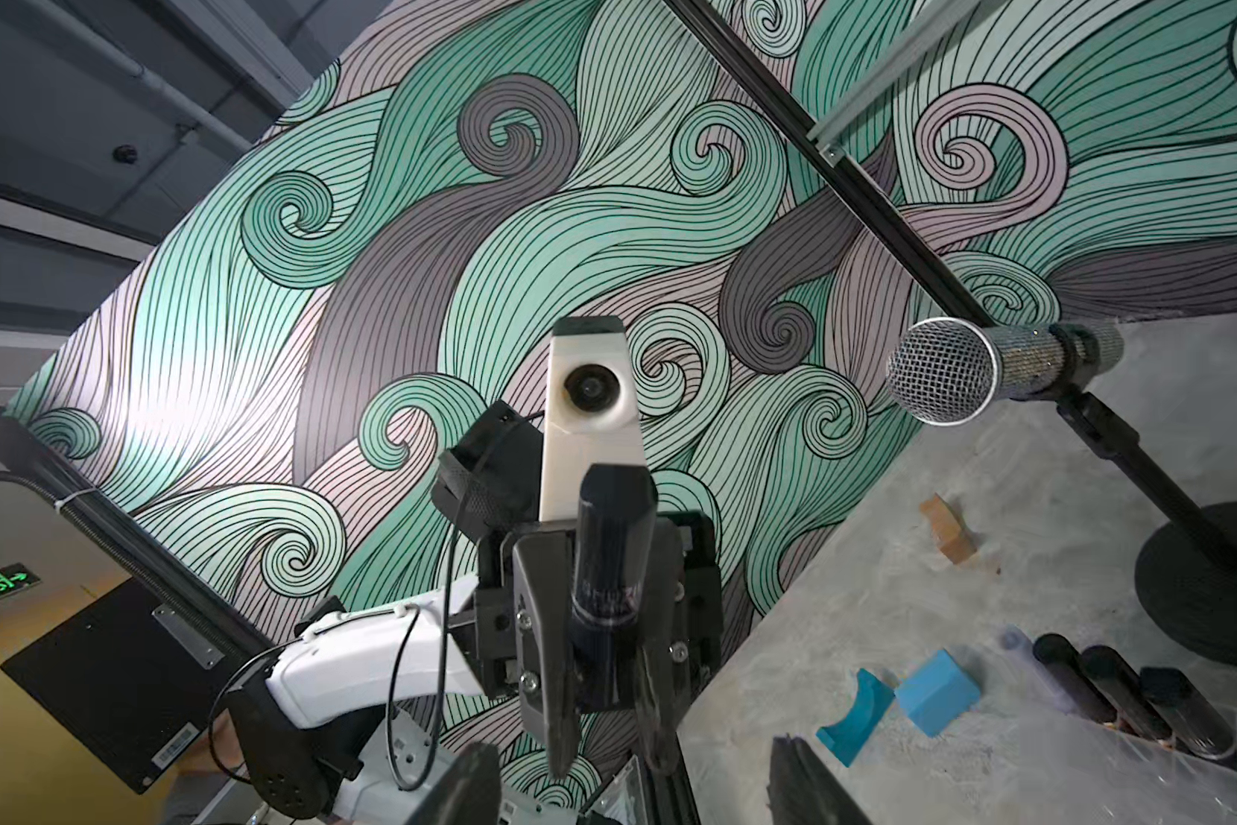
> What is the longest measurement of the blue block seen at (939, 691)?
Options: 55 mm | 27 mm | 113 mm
55 mm
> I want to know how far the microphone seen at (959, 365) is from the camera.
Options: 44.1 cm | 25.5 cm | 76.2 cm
25.5 cm
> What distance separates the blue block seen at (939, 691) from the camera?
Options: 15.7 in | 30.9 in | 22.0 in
15.7 in
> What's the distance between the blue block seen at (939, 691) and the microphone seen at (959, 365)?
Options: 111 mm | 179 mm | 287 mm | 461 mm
287 mm
